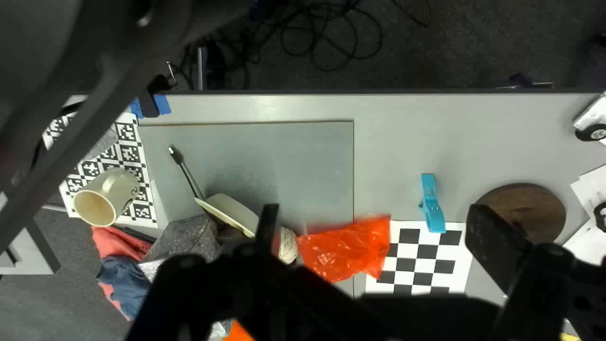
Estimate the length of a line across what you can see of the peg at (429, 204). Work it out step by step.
Real size ≈ 11.6 cm
Opposite edges: (422, 173), (437, 233)
Size in the image = √((437 − 422)² + (233 − 173)²) = 62 px
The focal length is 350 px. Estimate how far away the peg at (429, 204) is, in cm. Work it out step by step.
Depth = focal length × real size / size in the image = 350 × 11.6 / 62 = 65.5 cm
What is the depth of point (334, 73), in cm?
134.4
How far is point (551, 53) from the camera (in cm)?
121.9
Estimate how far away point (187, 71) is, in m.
1.372
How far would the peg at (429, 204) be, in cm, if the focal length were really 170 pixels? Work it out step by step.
Depth = focal length × real size / size in the image = 170 × 11.6 / 62 = 31.8 cm
